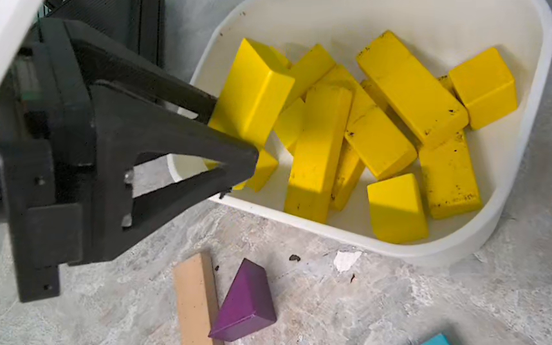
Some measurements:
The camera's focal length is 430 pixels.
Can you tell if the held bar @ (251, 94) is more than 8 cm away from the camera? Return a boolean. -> True
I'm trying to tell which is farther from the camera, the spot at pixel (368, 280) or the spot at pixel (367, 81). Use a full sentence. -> As for the spot at pixel (368, 280) and the spot at pixel (367, 81), the farther away is the spot at pixel (367, 81).
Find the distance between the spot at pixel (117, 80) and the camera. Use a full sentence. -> The photo places the spot at pixel (117, 80) at a depth of 19.3 cm.
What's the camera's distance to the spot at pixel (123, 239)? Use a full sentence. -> Relative to the camera, the spot at pixel (123, 239) sits at a depth of 17.4 cm.
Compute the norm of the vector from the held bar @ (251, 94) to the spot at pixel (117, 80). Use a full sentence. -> The held bar @ (251, 94) and the spot at pixel (117, 80) are 5.8 cm apart.
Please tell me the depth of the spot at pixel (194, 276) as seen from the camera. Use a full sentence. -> The spot at pixel (194, 276) has a depth from the camera of 34.0 cm.
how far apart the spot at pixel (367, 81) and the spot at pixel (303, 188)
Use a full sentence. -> The actual distance between the spot at pixel (367, 81) and the spot at pixel (303, 188) is close to 9.4 cm.
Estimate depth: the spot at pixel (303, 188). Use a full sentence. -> The camera is separated from the spot at pixel (303, 188) by 29.9 cm.
